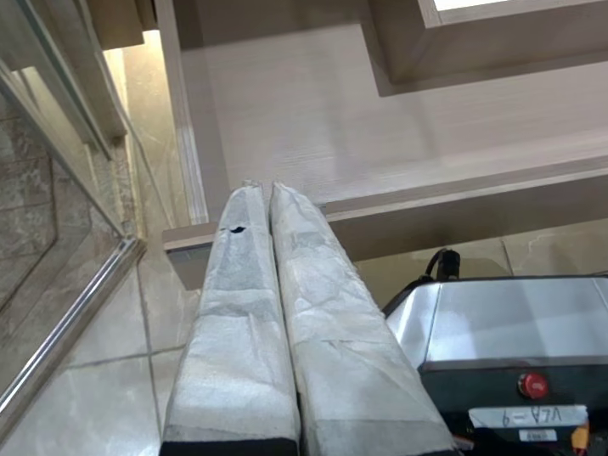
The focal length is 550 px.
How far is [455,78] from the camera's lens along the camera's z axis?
704 mm

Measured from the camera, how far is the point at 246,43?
662 millimetres

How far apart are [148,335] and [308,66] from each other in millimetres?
432

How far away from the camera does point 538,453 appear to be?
627 millimetres

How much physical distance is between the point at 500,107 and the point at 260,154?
0.30 m

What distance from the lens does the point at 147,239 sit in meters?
0.80

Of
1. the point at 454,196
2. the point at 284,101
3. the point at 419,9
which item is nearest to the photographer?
the point at 454,196

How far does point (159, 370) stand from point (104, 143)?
0.33 metres

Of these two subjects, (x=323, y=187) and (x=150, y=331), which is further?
(x=150, y=331)

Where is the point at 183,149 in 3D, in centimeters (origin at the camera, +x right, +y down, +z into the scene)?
(-11.2, -7.2, 48.4)

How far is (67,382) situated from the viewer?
0.72 m

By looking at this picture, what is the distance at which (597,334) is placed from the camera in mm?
669

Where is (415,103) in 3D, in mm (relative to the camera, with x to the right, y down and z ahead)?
(127, -151, 690)

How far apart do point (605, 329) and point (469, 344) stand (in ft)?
0.53

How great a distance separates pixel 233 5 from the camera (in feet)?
2.19

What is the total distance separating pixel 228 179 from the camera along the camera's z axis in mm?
620

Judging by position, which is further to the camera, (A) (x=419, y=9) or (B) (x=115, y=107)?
(B) (x=115, y=107)

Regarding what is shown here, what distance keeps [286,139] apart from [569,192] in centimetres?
29.5

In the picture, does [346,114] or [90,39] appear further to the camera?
[346,114]

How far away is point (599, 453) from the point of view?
0.66 metres

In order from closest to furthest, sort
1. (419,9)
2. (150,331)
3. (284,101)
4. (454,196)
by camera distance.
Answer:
(454,196) → (419,9) → (284,101) → (150,331)

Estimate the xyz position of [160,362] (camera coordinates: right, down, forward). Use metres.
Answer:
(-0.209, 0.192, 0.760)

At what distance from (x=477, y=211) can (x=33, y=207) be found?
0.62 m
